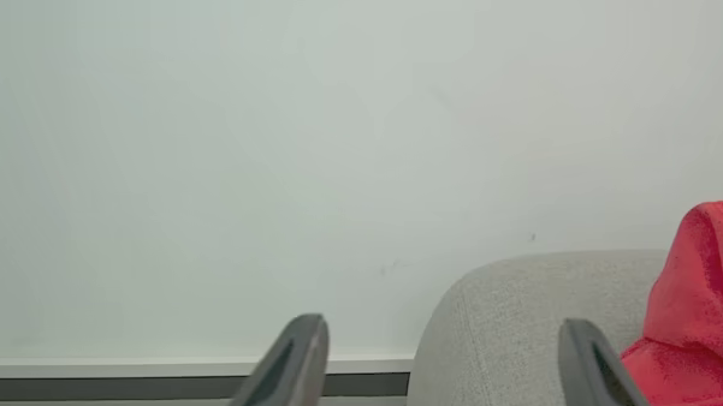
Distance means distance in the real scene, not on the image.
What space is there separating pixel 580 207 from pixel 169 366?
594mm

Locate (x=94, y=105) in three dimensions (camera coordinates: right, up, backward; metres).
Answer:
(-0.293, 0.104, -0.716)

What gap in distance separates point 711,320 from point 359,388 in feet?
2.155

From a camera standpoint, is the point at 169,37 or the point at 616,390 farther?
the point at 169,37

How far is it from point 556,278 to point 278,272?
422 mm

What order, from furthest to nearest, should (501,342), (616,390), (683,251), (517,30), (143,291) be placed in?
(143,291), (517,30), (501,342), (683,251), (616,390)

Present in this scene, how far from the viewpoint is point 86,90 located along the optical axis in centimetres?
71.1

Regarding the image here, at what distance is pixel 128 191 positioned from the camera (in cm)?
75.0

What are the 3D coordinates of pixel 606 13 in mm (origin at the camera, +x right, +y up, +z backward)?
(269, 210, -651)

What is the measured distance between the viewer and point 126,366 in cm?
82.6

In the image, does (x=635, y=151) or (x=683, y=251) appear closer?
(x=683, y=251)

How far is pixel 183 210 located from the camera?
2.474 feet

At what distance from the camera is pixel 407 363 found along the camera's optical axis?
0.816 m

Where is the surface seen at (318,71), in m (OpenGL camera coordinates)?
(-0.047, 0.143, -0.691)

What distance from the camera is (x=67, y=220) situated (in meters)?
0.765

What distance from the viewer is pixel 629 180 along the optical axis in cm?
71.4

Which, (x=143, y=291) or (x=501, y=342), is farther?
(x=143, y=291)

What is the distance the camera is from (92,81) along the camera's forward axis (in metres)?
0.708

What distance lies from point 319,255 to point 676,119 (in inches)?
18.63

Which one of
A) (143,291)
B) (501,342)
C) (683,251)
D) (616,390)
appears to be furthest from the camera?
(143,291)

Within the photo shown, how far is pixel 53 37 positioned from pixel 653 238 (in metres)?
0.739

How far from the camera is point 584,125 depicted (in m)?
0.695

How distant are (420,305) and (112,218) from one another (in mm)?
394
